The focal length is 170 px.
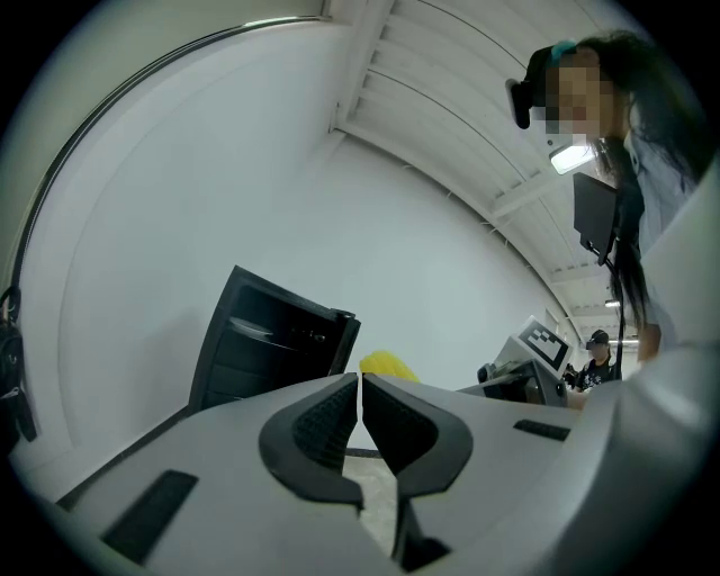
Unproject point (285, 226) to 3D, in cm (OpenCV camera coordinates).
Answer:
(-54.1, -43.2, 111.4)

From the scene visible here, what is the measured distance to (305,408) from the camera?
0.205 ft

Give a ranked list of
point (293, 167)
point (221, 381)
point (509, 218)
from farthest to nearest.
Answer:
point (509, 218)
point (293, 167)
point (221, 381)

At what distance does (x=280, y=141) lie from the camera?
2.520 feet

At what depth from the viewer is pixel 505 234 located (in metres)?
1.814

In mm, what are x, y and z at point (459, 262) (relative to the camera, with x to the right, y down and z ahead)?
(994, -249, 1571)

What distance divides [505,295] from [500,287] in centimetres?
15.5

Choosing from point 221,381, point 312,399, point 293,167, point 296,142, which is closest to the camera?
point 312,399

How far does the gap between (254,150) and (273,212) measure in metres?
0.510

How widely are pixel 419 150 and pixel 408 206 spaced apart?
0.710 meters

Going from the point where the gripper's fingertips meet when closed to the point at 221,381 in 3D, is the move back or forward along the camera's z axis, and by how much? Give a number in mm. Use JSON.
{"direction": "forward", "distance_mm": 435}

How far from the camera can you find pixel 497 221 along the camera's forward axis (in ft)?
5.524

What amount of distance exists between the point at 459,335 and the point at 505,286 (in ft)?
3.536

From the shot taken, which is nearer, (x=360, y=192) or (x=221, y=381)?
(x=221, y=381)

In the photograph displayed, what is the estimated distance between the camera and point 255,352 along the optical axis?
2.159 ft

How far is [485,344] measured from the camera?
59.86 inches

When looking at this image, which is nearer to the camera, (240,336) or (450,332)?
(240,336)

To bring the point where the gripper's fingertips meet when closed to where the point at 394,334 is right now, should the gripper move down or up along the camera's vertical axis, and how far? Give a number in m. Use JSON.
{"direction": "down", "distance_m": 0.306}

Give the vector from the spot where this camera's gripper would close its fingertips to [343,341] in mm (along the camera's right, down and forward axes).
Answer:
(-64, 122, 422)

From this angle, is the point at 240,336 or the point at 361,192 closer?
the point at 240,336

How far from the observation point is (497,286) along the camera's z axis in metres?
1.718

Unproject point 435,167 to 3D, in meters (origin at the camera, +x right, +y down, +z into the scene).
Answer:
(0.810, -1.307, 1.530)

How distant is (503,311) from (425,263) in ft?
4.187

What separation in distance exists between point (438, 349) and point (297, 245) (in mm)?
1393

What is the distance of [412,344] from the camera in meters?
1.274

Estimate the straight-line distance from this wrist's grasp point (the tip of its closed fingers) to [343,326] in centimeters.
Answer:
44.9

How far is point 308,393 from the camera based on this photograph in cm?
7.8
